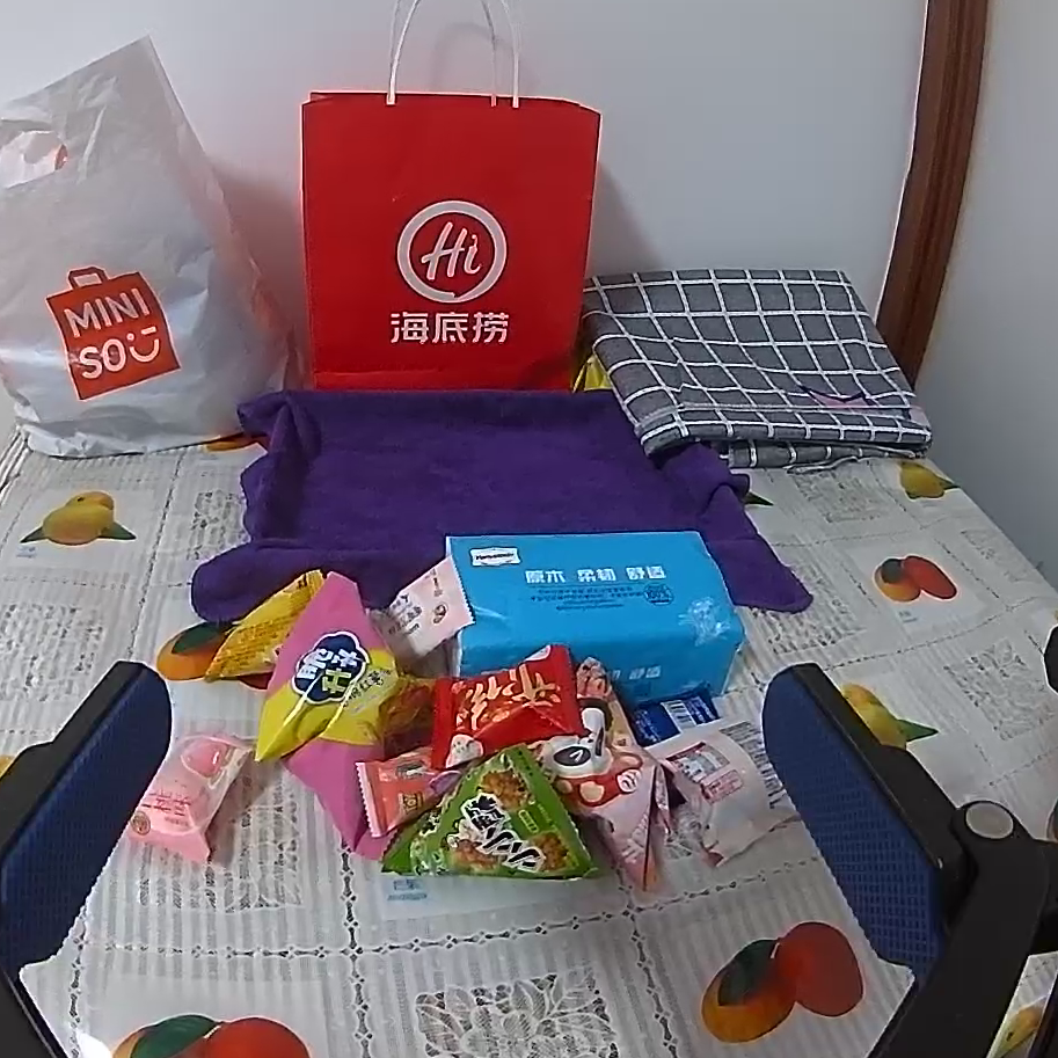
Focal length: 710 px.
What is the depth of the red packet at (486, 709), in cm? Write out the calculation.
True span ≈ 6.7 cm
Edge pixels: (433, 723), (575, 687)
Span in pixels = √((575 − 433)² + (723 − 687)²) = 146 px
Depth = focal length × true span / span in pixels = 710 × 6.7 / 146 = 32.6 cm
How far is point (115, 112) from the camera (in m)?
0.371
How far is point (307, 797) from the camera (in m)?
0.309
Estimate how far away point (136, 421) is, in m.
0.523
